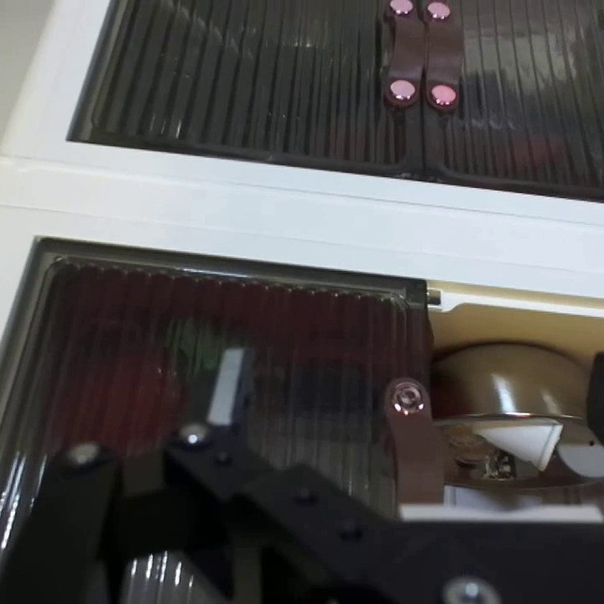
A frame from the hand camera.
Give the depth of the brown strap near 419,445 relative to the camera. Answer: The camera is separated from the brown strap near 419,445 by 26 centimeters.
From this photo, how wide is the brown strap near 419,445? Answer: The true width of the brown strap near 419,445 is 2 centimeters.
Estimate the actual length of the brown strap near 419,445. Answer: Taking its longest dimension, the brown strap near 419,445 measures about 6 centimeters.
